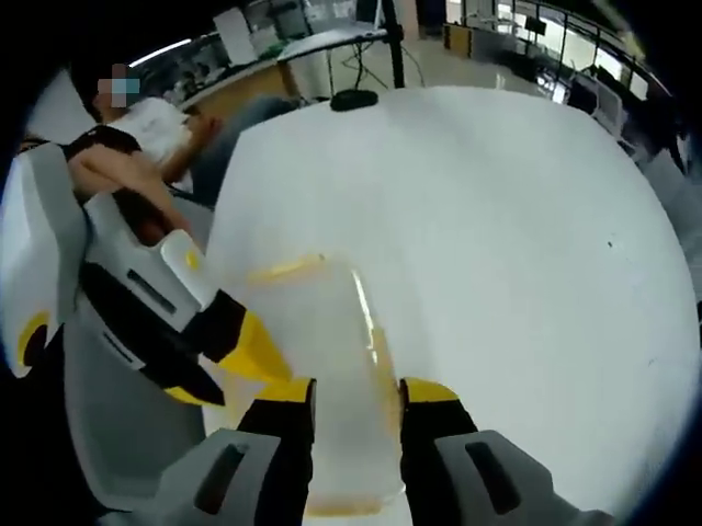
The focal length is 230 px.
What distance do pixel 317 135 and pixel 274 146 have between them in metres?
0.08

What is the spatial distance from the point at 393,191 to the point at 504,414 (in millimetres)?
273

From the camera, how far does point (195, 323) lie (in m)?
0.07

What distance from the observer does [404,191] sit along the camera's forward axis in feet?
0.88

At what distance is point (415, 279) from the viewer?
21.8cm

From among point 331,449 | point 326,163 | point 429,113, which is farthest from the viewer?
point 429,113

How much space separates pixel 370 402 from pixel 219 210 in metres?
0.34

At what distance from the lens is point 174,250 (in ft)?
0.20

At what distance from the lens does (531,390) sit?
149 millimetres

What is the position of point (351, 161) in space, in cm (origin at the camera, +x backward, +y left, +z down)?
(-30.7, 0.4, -15.6)

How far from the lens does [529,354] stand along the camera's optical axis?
6.50 inches

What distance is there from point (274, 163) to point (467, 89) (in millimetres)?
512

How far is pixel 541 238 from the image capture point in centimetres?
21.2

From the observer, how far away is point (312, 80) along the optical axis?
4.717ft

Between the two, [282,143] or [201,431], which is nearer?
[201,431]

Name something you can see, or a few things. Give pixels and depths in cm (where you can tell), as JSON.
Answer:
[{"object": "container", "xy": [330, 351], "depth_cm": 20.1}, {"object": "person", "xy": [143, 121]}]

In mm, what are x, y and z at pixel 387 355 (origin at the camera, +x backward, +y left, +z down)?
(-192, -29, 74)

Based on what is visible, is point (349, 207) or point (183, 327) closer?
point (183, 327)
